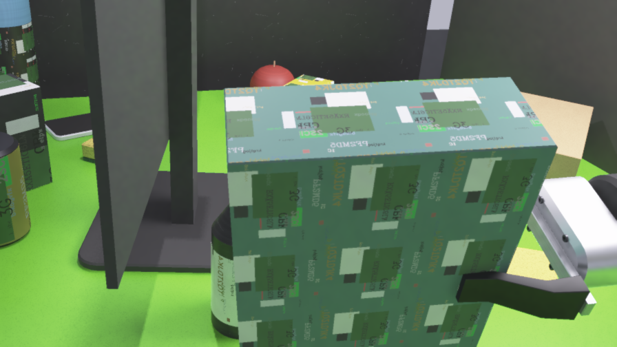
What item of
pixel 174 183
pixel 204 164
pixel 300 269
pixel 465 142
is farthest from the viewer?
pixel 204 164

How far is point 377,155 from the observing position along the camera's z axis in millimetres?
280

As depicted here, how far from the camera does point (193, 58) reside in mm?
634

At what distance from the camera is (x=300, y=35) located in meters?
1.302

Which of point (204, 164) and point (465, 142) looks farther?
point (204, 164)

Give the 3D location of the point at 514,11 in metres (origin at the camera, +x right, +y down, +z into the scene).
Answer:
(0.379, -0.299, 1.105)

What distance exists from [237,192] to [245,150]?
21mm

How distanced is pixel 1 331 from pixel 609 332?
1.899ft

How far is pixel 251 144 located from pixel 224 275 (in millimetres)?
266

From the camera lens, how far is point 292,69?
1.331 m

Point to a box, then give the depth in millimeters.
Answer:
(376, 207), 303 millimeters

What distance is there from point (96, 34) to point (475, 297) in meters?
0.269

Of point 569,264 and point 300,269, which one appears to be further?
point 569,264

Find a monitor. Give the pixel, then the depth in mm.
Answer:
[136,135], 472 mm

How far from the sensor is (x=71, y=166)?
827mm

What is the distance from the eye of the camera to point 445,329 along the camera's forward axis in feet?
1.272

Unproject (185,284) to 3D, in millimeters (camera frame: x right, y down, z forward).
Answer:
(-126, 114, 615)

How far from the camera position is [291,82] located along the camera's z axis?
0.992 meters

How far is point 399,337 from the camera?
387mm
